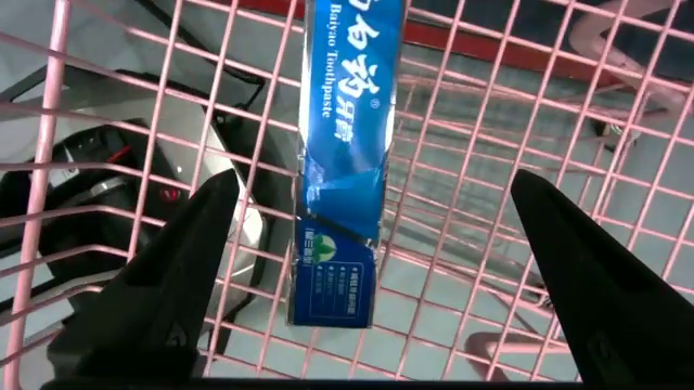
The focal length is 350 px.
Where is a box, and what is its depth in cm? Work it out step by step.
Location: (351, 141)
Edge pixels: (299, 159), (385, 165)
Apparent span = sqrt((385 - 299)^2 + (165 - 159)^2) = 86 px
Physical span ≈ 3.3 cm
Depth = focal length * physical span / apparent span = 350 * 3.3 / 86 = 13.4 cm
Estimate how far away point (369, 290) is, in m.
0.142
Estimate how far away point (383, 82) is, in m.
0.132
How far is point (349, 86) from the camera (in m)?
0.132
